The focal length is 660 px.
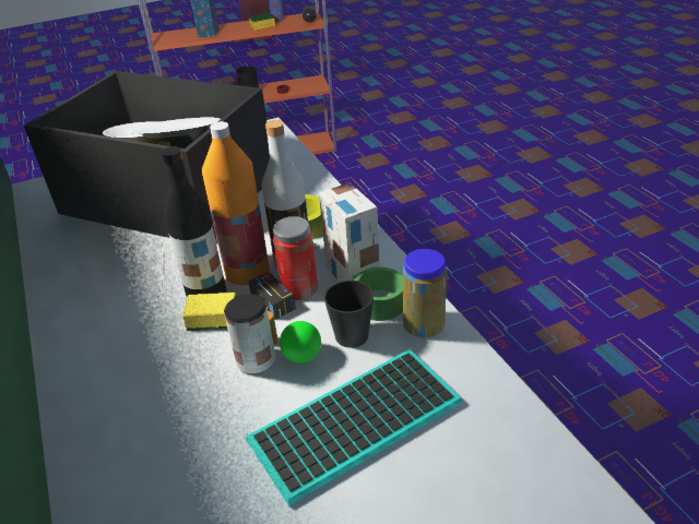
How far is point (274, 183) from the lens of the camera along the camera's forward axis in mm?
1154

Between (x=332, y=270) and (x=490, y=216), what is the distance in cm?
139.4

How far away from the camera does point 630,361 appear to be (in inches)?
74.63

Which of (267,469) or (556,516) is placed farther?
(267,469)

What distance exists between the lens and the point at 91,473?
3.082ft

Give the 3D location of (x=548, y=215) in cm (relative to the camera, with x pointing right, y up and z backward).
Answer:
(75.7, 17.6, -249.8)

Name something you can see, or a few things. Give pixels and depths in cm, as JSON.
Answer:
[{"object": "keyboard", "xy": [350, 425], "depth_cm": 96.0}, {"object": "box", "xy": [273, 294], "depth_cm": 117.4}, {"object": "bottle", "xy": [191, 230], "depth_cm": 111.3}]

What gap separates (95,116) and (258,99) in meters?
0.40

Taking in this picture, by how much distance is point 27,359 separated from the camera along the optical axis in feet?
3.56

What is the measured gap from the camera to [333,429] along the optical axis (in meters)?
0.95

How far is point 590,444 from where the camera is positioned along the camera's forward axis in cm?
168.2

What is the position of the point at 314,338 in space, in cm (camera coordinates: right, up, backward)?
(-5.7, -12.3, -105.3)

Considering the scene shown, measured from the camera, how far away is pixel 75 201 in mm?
1442

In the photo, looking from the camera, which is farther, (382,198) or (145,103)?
(382,198)

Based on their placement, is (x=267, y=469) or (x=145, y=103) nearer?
(x=267, y=469)

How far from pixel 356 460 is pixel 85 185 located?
86.5cm

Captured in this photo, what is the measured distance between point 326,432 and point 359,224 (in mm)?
365

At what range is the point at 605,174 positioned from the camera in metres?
2.71
